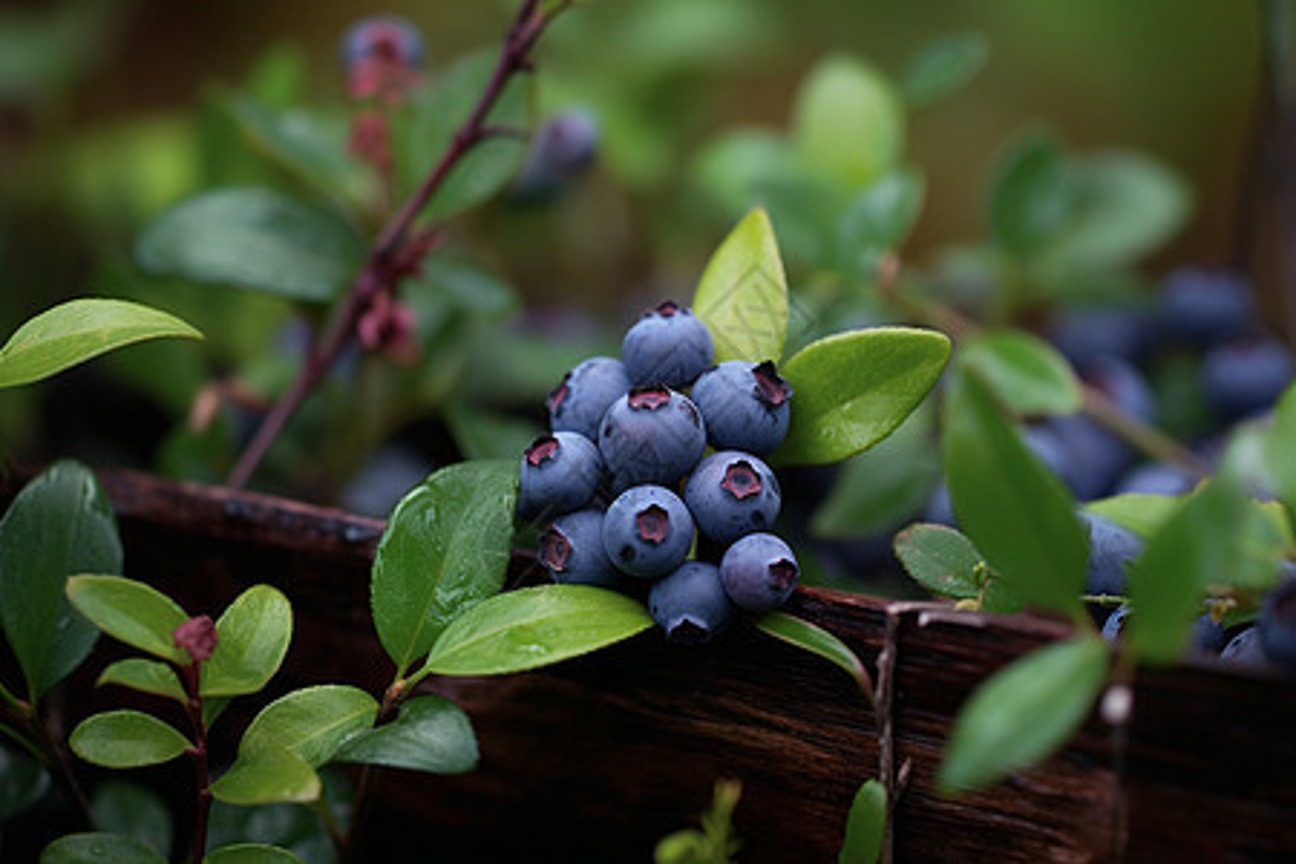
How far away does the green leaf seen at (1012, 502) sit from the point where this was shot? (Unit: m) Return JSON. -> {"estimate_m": 0.199}
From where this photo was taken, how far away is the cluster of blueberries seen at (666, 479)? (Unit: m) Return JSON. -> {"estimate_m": 0.225}
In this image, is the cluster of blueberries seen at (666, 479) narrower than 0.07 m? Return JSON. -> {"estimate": true}
